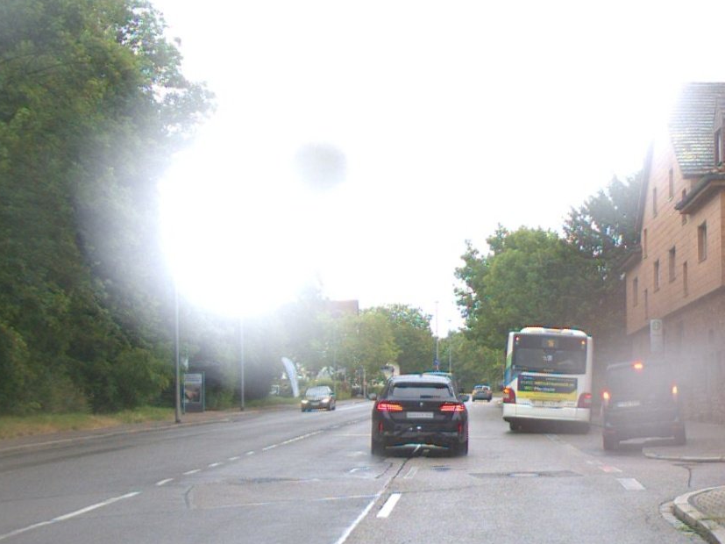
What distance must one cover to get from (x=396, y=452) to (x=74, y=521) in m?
12.6

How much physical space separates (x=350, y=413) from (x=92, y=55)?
69.4 feet

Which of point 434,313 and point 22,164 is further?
point 22,164

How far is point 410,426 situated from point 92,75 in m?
22.4

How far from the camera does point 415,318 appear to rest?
2654 cm

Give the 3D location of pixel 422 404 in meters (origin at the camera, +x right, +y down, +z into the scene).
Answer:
(1.14, 2.37, 26.53)

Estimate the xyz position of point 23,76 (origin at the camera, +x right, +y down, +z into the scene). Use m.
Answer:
(-10.36, -5.69, 45.30)

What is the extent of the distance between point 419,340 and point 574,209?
3992 cm

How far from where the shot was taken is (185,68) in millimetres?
71755

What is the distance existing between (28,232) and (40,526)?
2924cm

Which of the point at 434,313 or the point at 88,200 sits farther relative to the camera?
the point at 88,200

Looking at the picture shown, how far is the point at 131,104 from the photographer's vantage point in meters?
52.3

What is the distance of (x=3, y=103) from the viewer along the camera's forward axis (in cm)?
4094

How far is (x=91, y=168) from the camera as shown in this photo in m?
45.0

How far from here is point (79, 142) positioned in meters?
43.1

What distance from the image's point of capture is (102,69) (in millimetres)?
44378

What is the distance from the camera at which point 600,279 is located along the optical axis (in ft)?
209

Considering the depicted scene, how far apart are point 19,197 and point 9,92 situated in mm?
3453

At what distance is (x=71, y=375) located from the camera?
62.5 m

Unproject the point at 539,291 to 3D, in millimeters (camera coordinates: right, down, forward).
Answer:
(8178, 861, 64890)
